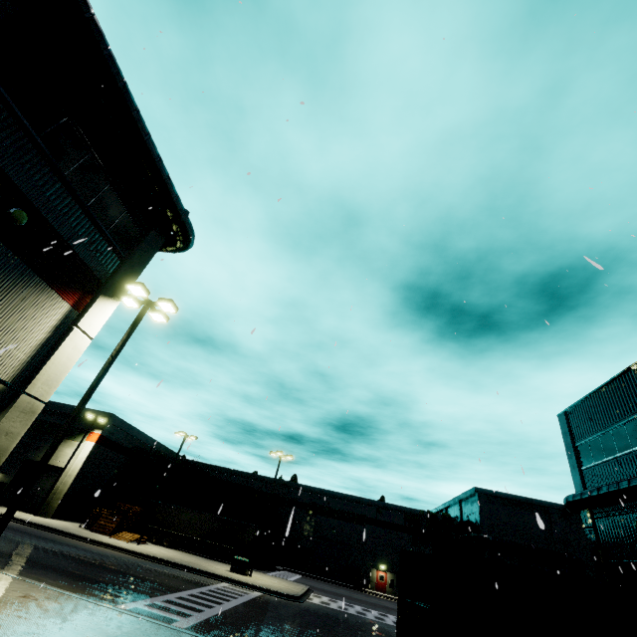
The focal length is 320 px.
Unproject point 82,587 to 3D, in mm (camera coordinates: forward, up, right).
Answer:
(13070, -11048, -9701)

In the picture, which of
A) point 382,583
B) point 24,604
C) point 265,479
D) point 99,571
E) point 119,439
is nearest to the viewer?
point 24,604

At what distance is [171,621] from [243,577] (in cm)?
1624

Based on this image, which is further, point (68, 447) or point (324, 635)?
point (68, 447)

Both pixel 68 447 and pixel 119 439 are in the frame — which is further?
pixel 119 439

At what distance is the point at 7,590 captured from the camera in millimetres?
9773

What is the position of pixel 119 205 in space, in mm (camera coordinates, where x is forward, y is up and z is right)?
(12750, 4522, -7949)

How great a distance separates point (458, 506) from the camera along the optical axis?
5775 cm

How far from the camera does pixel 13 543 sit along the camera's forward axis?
17.9 meters

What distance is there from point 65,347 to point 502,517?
5937cm

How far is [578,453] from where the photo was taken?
2219 centimetres

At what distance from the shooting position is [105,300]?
12195 mm

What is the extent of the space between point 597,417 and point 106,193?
29814 mm

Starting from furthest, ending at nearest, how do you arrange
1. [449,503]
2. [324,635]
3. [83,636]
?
[449,503]
[324,635]
[83,636]

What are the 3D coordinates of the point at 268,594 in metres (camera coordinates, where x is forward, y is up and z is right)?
(22.11, -19.17, -3.49)

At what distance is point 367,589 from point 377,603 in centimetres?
1246

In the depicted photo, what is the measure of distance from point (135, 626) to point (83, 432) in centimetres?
3558

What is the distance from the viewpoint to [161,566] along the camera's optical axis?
22.6m

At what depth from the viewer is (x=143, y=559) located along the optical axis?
2364 centimetres

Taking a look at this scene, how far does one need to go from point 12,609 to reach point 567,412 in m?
30.9

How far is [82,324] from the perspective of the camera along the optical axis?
11.4m

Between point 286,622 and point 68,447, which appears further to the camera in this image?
point 68,447

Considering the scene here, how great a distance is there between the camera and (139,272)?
543 inches
